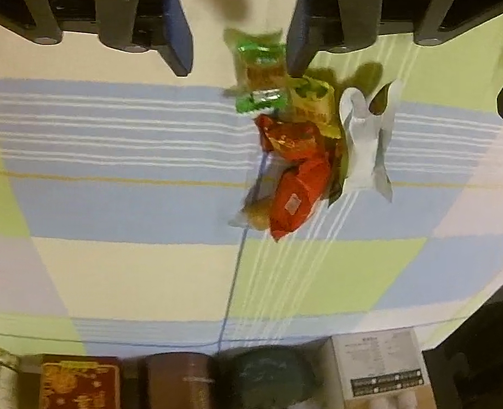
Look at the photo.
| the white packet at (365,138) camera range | 9 inches. |
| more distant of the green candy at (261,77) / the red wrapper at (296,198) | The red wrapper. |
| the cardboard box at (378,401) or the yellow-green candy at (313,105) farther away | The cardboard box. |
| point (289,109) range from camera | 9 inches. |
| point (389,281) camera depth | 17 inches. |
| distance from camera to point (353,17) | 3 inches. |
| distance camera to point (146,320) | 17 inches. |
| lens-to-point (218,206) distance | 12 inches. |
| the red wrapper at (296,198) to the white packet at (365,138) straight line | 2 inches. |
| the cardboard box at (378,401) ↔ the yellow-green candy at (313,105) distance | 16 inches. |
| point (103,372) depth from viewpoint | 19 inches. |
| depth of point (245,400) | 19 inches. |
